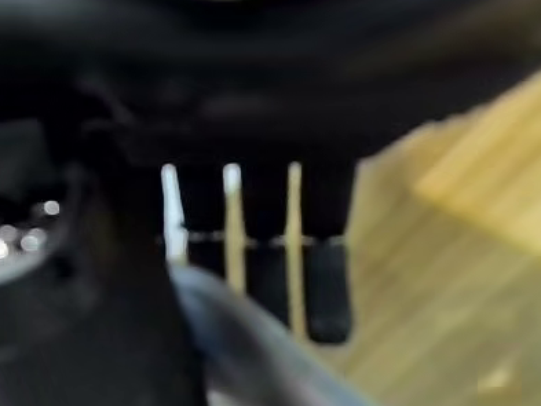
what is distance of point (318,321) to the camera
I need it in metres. 0.126 metres
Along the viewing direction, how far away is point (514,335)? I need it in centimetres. 11.5 centimetres
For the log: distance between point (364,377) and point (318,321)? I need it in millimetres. 41 millimetres
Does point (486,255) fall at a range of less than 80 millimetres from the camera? No
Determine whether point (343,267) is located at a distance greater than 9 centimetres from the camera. Yes
